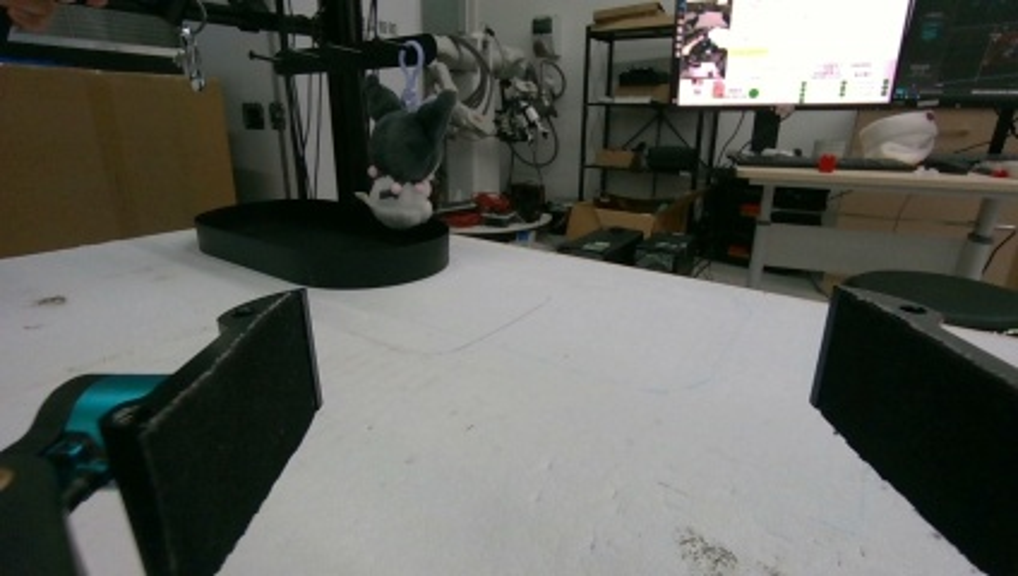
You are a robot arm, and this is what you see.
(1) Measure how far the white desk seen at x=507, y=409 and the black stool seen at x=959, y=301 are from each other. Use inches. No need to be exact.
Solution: 43
